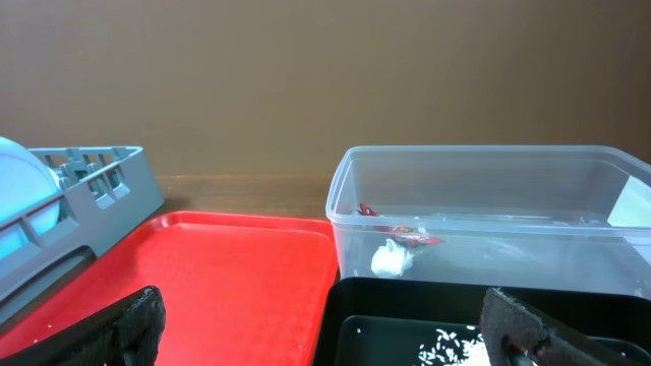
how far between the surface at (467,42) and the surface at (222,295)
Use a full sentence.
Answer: The surface at (467,42) and the surface at (222,295) sit about 0.498 meters from each other.
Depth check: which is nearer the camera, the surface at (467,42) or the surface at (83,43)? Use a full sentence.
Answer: When the surface at (467,42) and the surface at (83,43) are compared by distance to the camera, the closer is the surface at (467,42).
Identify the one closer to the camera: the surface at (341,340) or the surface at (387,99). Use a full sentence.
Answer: Comparing how far the surface at (341,340) and the surface at (387,99) are from the camera, the nearer is the surface at (341,340).
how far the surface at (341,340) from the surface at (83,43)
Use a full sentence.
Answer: The surface at (341,340) and the surface at (83,43) sit about 0.671 meters from each other.
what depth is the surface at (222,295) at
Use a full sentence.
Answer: The distance between the lens and the surface at (222,295) is 0.357 meters.
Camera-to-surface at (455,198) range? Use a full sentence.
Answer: The surface at (455,198) lies at roughly 0.436 meters from the camera.
